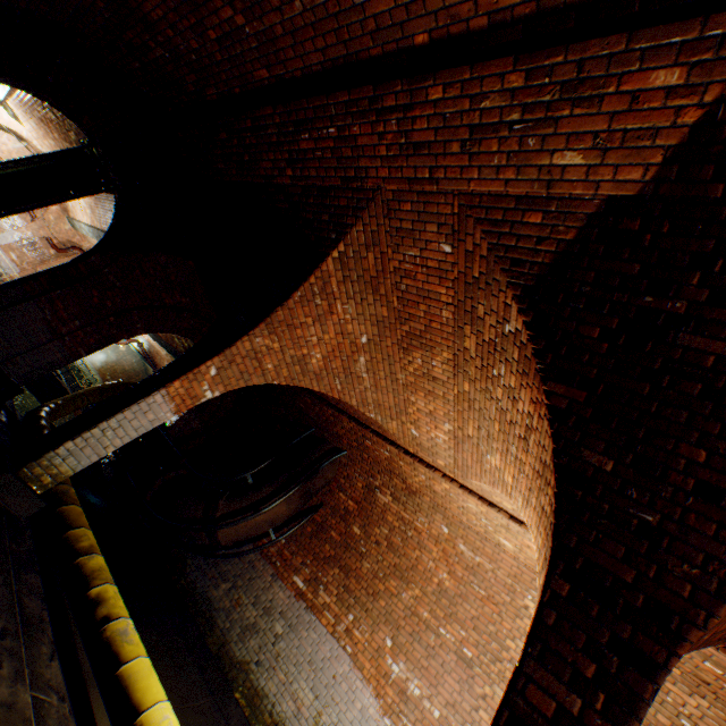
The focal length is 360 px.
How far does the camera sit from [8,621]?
2.69 metres

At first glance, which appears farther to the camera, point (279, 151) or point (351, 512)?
point (351, 512)

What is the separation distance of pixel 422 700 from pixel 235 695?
307 centimetres

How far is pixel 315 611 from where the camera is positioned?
683 centimetres

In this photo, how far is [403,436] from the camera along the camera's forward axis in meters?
6.02

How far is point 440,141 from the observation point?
293 centimetres

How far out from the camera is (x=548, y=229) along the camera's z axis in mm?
2752

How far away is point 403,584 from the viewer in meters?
6.69

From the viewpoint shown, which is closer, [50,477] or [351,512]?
[50,477]

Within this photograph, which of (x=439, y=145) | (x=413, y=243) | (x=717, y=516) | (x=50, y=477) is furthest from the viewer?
(x=50, y=477)

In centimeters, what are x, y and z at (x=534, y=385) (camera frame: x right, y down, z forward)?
(139, 18, 293)

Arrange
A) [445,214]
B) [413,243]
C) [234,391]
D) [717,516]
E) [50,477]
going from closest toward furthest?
1. [717,516]
2. [445,214]
3. [413,243]
4. [50,477]
5. [234,391]

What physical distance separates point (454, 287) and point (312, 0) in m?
2.70

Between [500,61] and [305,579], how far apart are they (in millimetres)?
8291

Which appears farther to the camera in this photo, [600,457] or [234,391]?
[234,391]

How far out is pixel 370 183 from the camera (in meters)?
3.66

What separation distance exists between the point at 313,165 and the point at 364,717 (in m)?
7.86

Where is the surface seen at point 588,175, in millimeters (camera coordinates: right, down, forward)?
(1466, -1222, 2363)

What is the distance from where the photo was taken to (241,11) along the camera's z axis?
3.49 m

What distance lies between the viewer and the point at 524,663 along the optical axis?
1973 mm

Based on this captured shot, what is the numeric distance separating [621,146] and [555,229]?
63 cm

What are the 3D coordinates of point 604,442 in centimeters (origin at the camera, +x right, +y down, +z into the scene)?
(164, 54, 246)

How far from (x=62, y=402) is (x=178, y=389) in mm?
5469
